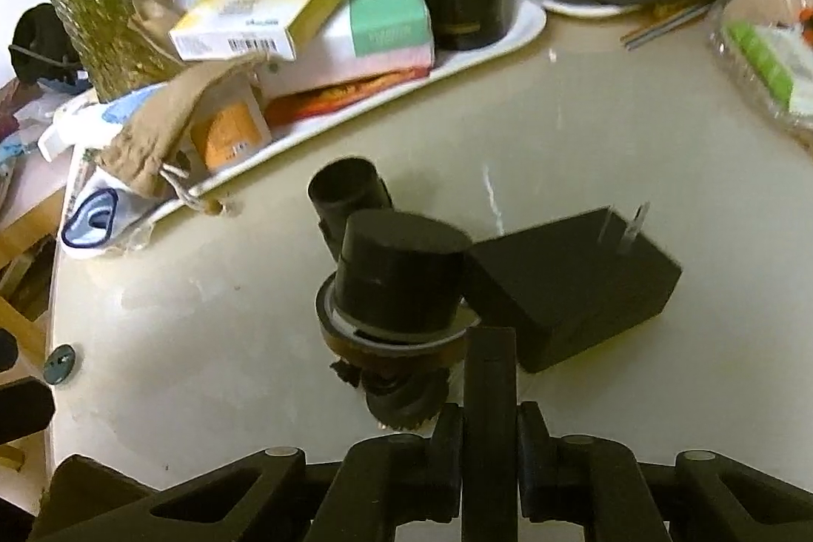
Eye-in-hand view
[request] So that the arms' paths don't cross, which object should the left-hand arm in the image handle, the brown tape roll or the black plug charger?
[reply] the brown tape roll
[request] Which side should I shove the black plug charger from, left or right, so it slides out of the frame across the more distant side edge?
[reply] right
[request] Scanning this photo from bottom to top, which do you reach first, the black cylinder at <396, 277> or the black tube?
[reply] the black cylinder
